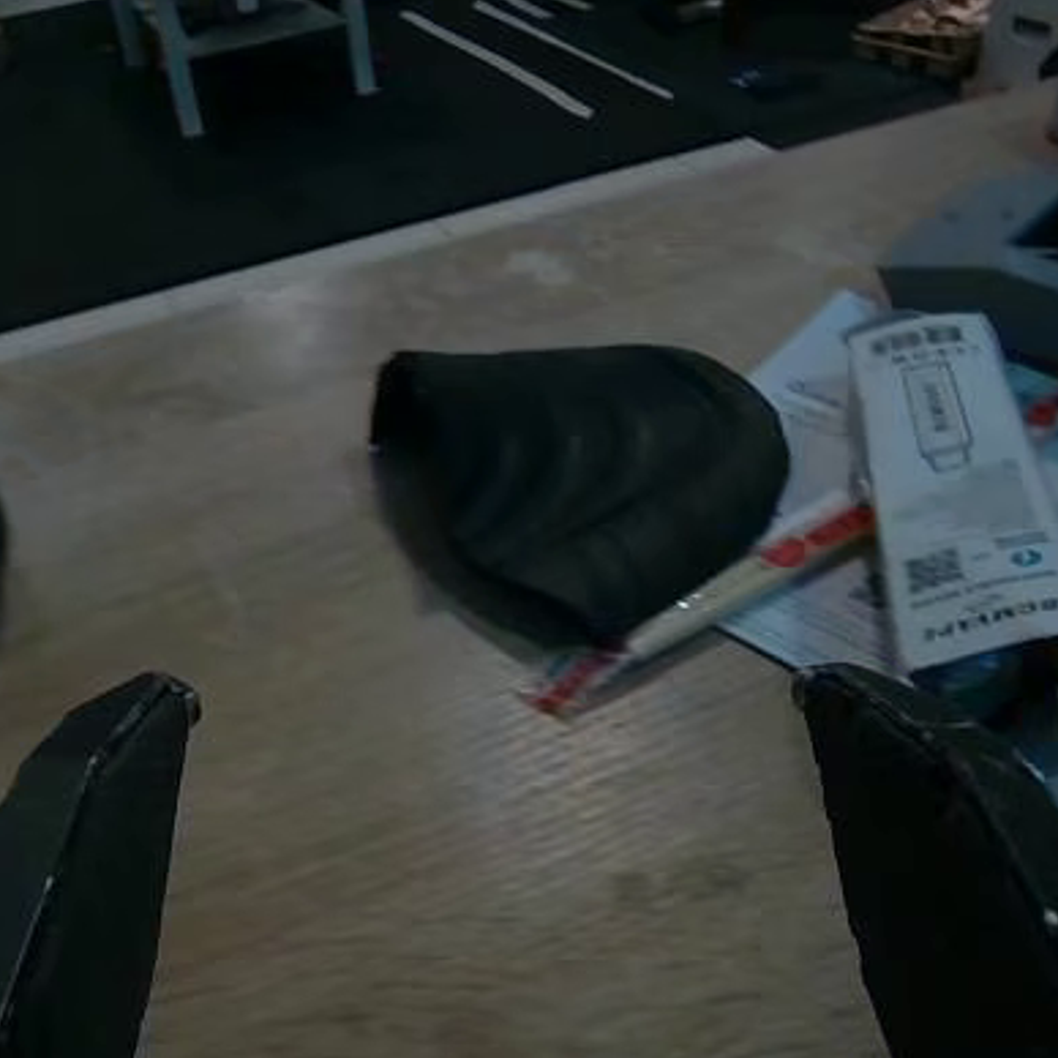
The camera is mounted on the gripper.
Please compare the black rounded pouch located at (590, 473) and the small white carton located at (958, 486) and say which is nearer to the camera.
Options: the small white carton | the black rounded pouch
the small white carton
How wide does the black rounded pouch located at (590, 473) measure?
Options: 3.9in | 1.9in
3.9in
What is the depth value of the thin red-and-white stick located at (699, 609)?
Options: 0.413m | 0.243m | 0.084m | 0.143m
0.243m
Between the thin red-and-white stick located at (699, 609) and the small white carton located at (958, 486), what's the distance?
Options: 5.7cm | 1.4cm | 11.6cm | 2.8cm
5.7cm
